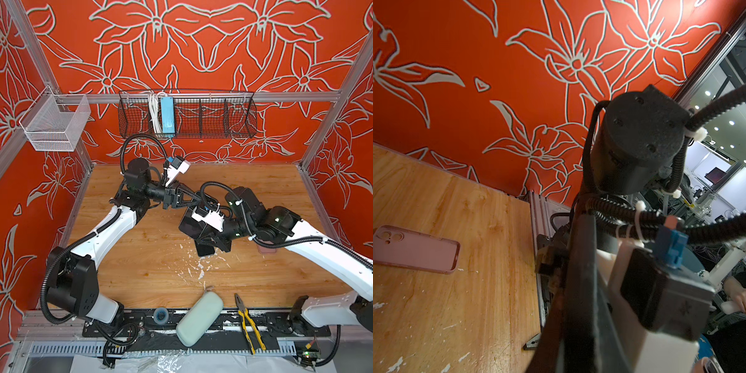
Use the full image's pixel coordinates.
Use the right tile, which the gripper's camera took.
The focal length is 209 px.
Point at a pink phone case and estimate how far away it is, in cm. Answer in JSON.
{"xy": [409, 249], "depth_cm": 40.6}
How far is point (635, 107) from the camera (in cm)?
15.5
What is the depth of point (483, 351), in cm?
36.0
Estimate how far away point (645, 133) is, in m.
0.146
